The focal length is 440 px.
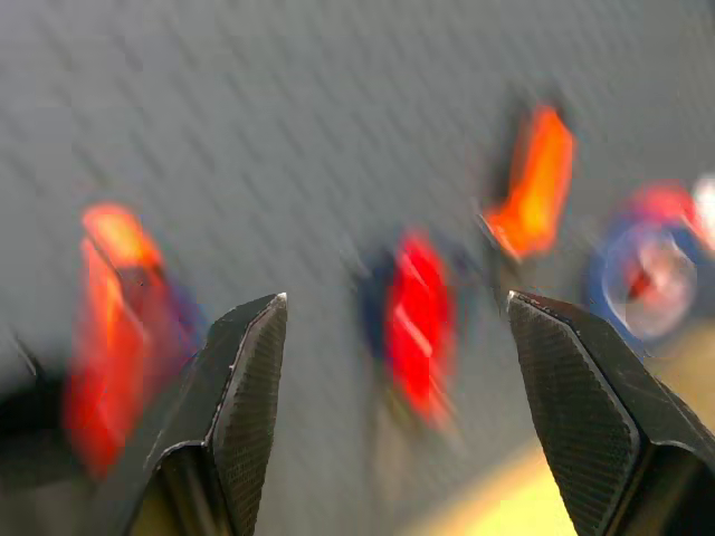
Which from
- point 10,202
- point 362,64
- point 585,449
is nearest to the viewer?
point 585,449

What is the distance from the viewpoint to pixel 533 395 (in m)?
0.096

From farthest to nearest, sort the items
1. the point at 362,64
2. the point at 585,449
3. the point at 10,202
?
the point at 362,64 > the point at 10,202 > the point at 585,449

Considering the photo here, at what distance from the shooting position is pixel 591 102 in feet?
1.186

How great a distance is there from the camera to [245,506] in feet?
0.235

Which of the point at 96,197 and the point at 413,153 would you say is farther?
the point at 413,153

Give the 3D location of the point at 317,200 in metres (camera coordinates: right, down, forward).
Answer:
(-0.024, -0.041, 0.262)

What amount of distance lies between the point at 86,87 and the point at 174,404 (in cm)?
18.7

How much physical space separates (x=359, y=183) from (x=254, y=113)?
7.5 cm

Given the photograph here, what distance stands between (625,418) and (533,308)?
36mm

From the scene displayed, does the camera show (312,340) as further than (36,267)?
Yes

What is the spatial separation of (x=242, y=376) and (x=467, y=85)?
0.924ft

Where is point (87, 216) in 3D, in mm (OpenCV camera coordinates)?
(-126, -25, 204)

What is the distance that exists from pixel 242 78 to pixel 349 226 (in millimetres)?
102

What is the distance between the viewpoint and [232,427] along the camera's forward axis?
6.7cm

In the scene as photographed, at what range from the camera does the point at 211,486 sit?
0.062 metres

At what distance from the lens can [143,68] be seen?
0.201 m

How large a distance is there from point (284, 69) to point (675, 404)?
0.228m

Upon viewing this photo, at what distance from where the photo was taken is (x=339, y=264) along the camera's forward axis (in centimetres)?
27.8

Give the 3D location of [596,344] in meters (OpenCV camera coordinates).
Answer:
(0.041, 0.013, 0.075)

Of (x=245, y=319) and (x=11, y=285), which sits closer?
(x=245, y=319)

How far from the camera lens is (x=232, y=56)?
0.219 metres

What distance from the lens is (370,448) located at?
0.333 metres
